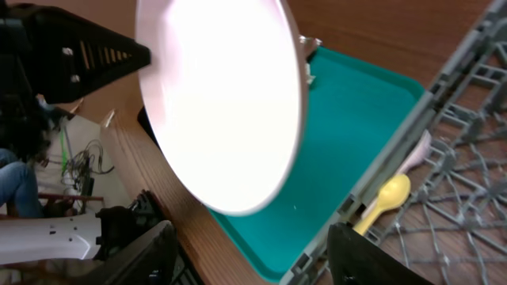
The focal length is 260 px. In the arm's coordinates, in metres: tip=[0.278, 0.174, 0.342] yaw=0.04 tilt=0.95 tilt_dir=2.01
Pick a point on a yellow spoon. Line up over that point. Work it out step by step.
Yellow spoon: pixel (394, 190)
Going straight down, the gripper lands at: (364, 252)
Gap right in the picture ≈ 0.054 m
Gap up in the picture ≈ 0.075 m
Picture right, in the arm's axes = (cos(yaw), sin(yaw)) = (cos(0.04), sin(0.04)) = (0.999, 0.040)
Picture up, in the arm's axes = (-sin(yaw), cos(yaw)) = (-0.040, 0.999)
Move = gap right × picture right + gap up × picture up = 0.054 × (0.999, 0.040) + 0.075 × (-0.040, 0.999) = (0.051, 0.077) m
Goal = tip + move = (0.278, 0.174) + (0.051, 0.077) = (0.329, 0.251) m
Length of the move = √(0.051² + 0.077²) = 0.092 m
Lined up to begin with (within 0.02 m)? 0.092 ≥ 0.02, so no
